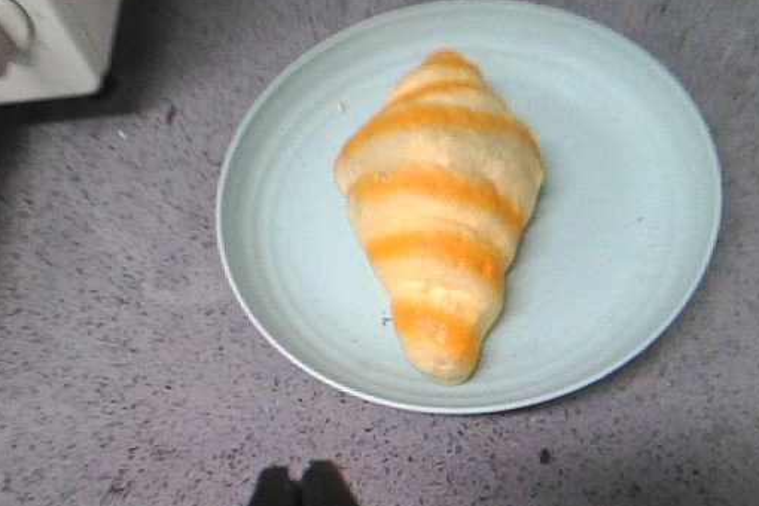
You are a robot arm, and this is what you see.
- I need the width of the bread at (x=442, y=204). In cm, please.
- Roughly 7.7 centimetres
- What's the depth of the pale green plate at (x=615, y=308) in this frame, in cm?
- Roughly 28.4 centimetres
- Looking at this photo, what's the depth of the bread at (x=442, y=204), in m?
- Roughly 0.275 metres
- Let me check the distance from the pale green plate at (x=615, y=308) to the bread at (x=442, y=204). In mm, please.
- Roughly 79 millimetres
